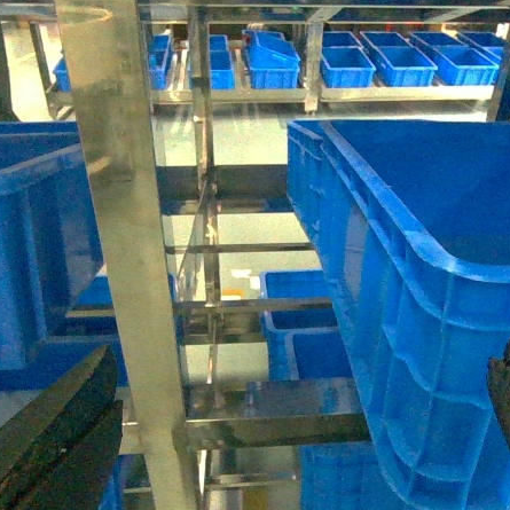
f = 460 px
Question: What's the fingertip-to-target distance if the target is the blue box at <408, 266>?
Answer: ~16.8 cm

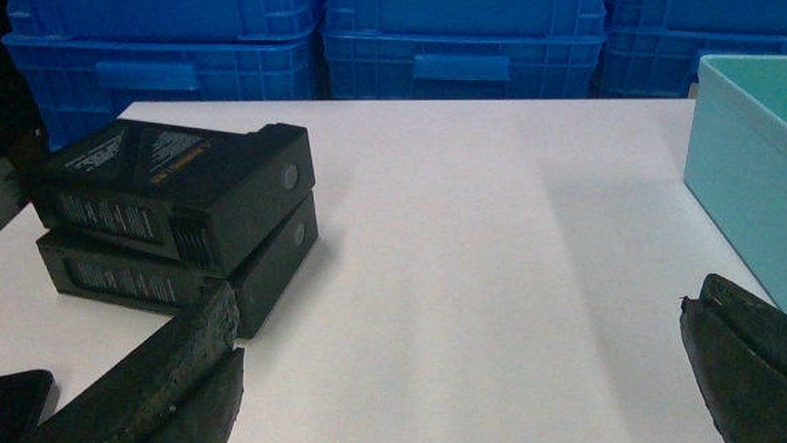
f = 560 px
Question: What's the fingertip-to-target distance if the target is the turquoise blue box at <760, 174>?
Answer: ~29.7 cm

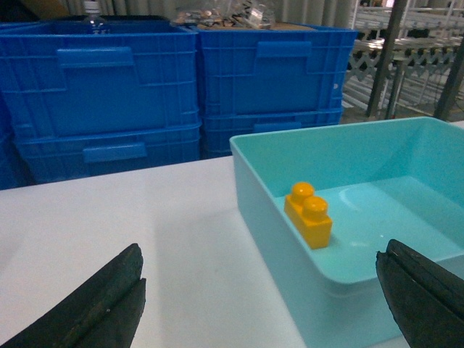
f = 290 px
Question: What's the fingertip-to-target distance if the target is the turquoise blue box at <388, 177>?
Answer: ~42.3 cm

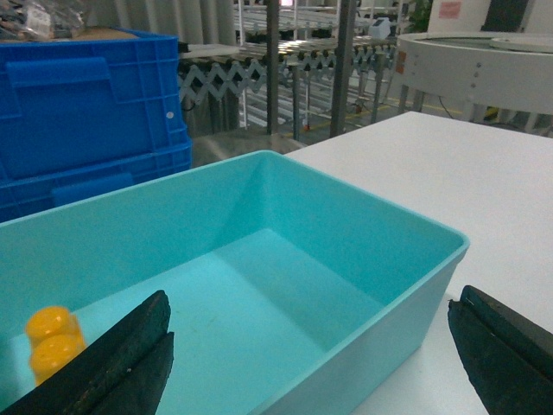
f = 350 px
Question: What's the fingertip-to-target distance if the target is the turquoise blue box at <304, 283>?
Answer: ~24.5 cm

